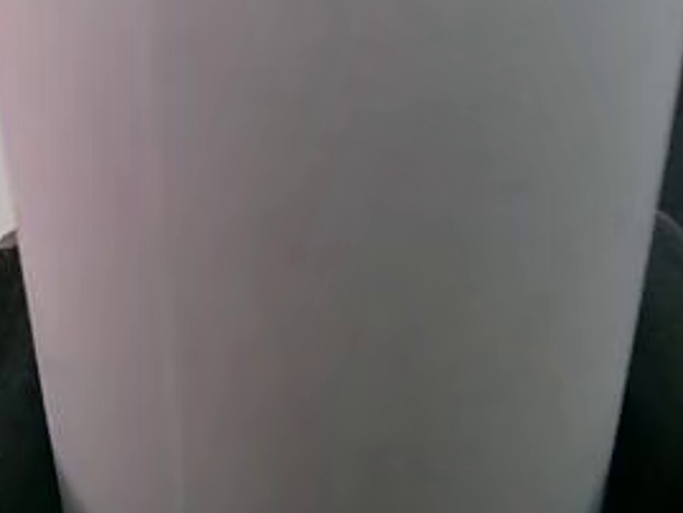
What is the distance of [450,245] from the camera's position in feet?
0.172

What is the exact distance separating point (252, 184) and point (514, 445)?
0.065 ft

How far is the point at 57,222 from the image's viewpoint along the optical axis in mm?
54

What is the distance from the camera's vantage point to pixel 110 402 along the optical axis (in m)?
0.056

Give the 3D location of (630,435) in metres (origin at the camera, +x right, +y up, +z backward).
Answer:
(0.016, -0.010, -0.062)

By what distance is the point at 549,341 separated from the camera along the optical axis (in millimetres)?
56

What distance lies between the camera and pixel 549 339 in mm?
56

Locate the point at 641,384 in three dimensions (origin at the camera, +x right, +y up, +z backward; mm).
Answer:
(17, -7, -63)

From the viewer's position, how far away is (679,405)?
0.061 meters

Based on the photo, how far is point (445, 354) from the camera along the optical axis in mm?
54

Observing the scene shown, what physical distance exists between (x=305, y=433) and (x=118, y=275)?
0.49 inches

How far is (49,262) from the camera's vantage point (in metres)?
0.055

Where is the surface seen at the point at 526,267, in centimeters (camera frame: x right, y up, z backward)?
(0.9, 0.0, -5.4)

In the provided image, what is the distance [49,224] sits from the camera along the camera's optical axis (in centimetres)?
5.4
